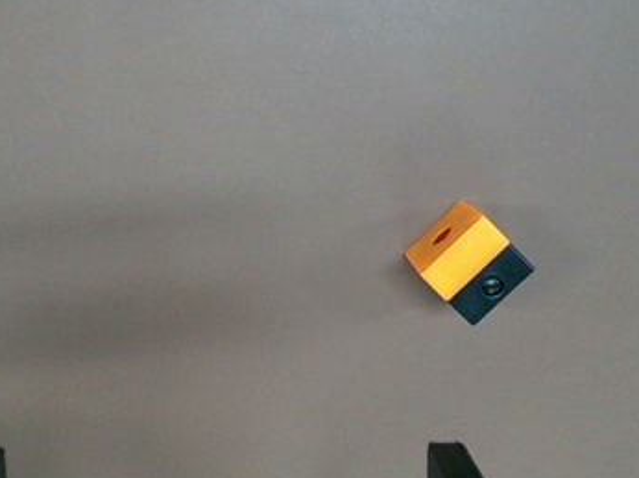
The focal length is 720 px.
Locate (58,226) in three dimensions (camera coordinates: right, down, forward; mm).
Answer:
(-241, -12, 641)

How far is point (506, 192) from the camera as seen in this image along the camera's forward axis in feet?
2.170

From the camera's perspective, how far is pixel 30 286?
2.142 ft

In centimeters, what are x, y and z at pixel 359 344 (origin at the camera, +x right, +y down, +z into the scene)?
(3.6, 9.8, 68.5)

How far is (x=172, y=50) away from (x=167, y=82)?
0.028m

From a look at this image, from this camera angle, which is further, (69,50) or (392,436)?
(392,436)

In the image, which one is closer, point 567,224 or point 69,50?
point 69,50

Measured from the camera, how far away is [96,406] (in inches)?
26.91

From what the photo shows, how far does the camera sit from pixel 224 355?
2.229 ft

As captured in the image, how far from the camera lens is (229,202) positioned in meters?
0.647

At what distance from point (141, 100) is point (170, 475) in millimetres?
364

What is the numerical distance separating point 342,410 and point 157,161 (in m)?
0.295

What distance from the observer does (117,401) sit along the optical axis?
68.3 centimetres

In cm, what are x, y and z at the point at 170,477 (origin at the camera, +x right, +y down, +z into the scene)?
(-14.7, 23.3, 70.5)

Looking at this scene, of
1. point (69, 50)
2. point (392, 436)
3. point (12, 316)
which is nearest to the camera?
point (69, 50)

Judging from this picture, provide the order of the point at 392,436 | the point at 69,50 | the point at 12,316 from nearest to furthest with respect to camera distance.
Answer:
the point at 69,50 → the point at 12,316 → the point at 392,436

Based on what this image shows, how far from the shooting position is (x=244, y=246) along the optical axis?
0.657 meters

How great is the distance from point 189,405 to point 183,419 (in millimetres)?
16

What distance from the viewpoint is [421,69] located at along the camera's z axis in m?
0.631

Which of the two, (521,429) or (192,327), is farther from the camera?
(521,429)

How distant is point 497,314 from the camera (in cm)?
68.7

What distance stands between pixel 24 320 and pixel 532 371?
19.01 inches

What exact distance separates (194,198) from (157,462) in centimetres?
26.5
